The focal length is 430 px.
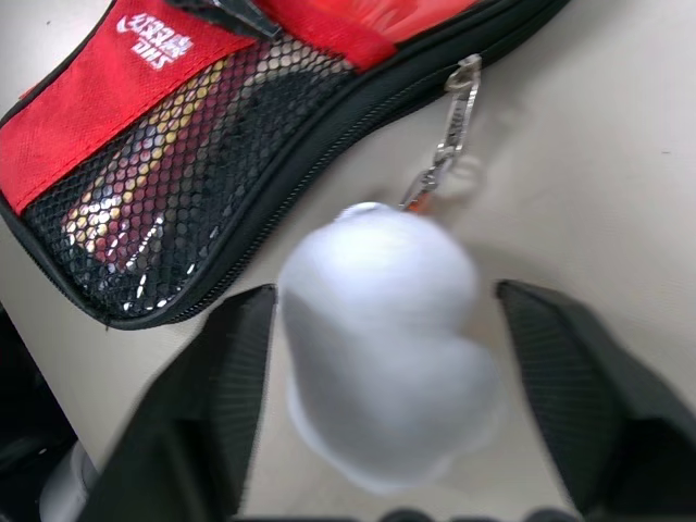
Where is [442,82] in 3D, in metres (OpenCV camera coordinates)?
(0.030, -0.053, 0.125)

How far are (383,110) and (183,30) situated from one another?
77 millimetres

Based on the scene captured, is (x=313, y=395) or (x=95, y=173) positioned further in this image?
(x=95, y=173)

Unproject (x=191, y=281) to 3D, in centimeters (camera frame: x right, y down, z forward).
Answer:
(-4.3, 0.5, 12.3)

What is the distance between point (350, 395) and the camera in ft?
0.295

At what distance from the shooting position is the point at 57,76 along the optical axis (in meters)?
0.161

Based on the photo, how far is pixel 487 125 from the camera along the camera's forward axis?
5.25 inches

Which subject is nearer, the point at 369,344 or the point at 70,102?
the point at 369,344

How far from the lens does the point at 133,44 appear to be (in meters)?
0.151

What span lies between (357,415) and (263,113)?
3.50 inches

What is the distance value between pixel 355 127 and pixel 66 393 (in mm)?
143

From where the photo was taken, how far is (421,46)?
11.7 cm

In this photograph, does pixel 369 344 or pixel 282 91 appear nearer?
pixel 369 344

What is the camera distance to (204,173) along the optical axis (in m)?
0.129

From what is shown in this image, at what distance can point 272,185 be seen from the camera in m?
0.123

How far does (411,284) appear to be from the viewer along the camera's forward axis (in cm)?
9.1

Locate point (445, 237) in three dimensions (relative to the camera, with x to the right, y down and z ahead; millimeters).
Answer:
(24, -6, 99)

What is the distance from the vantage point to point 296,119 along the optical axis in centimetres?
12.2

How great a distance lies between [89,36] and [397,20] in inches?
4.98

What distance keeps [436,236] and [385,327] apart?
2.5cm

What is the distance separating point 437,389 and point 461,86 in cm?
8.7
